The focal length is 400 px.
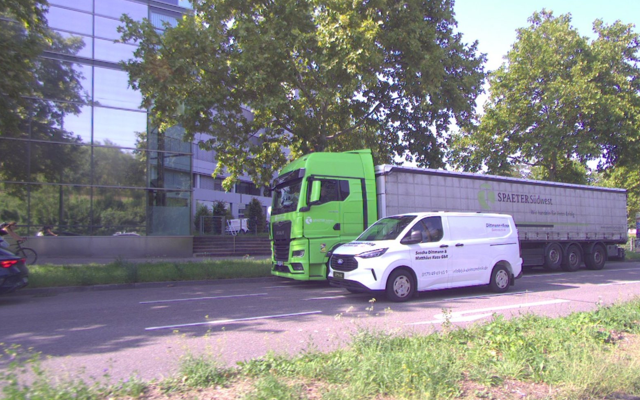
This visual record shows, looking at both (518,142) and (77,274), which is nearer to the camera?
(77,274)

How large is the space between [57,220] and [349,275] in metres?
17.5

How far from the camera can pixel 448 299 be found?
27.1 ft

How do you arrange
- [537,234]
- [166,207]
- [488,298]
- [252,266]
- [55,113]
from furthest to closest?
[55,113]
[166,207]
[537,234]
[252,266]
[488,298]

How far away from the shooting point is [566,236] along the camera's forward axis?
16.1 m

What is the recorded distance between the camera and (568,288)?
9.90m

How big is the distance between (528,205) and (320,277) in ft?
30.0

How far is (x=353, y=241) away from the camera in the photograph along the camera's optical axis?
9479 mm

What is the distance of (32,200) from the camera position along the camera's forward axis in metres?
19.7

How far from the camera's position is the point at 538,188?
1546 centimetres

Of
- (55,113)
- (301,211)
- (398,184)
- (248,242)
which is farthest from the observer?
(55,113)

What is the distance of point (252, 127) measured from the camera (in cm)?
1694

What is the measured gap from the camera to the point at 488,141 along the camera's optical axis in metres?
23.6

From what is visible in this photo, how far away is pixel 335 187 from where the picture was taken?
1138 centimetres

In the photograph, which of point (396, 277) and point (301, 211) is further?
point (301, 211)

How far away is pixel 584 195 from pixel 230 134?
14931 mm

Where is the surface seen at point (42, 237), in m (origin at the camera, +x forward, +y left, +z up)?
(19.78, 13.33, -1.75)

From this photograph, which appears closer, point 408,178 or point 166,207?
point 408,178

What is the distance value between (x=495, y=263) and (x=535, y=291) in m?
1.07

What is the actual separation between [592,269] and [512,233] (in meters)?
8.25

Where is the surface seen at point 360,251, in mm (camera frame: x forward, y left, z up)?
(8650, -884, -1076)

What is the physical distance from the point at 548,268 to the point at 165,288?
1455 centimetres

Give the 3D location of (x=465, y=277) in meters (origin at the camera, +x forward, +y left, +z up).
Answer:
(9.30, -3.44, -1.76)
